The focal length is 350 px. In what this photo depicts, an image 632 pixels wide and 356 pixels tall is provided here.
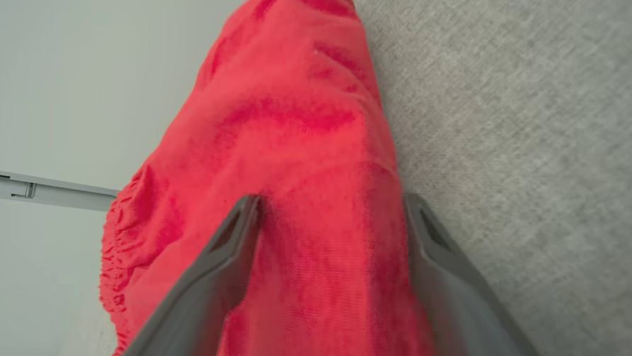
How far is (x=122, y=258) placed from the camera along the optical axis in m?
0.15

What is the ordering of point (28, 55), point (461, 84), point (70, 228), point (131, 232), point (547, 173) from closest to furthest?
point (547, 173), point (461, 84), point (131, 232), point (28, 55), point (70, 228)

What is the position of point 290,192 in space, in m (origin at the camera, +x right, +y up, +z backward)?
(-0.008, -0.005, -0.107)

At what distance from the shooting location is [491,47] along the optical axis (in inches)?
3.91

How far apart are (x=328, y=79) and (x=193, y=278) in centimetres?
6.8

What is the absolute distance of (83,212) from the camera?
74.1 centimetres

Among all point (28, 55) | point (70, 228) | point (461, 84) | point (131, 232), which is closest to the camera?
point (461, 84)

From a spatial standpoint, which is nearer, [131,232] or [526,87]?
[526,87]

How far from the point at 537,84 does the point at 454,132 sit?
0.079ft

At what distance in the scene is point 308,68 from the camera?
108 mm

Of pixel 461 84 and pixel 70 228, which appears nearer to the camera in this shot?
pixel 461 84

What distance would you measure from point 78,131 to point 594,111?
0.71m

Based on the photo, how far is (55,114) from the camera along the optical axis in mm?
562

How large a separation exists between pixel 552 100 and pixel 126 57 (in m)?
0.59

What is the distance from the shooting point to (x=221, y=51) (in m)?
0.14

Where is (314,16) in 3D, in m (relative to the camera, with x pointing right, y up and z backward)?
(0.000, 0.054, -0.118)

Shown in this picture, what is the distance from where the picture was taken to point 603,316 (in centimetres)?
6.6

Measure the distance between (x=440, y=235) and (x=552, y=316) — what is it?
0.03m

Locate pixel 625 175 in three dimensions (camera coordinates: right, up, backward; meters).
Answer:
(0.062, 0.000, -0.069)

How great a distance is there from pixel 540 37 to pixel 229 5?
0.51 meters

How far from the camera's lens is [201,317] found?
7.0cm

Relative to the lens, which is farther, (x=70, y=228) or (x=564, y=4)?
(x=70, y=228)

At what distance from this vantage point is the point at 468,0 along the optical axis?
0.11 m
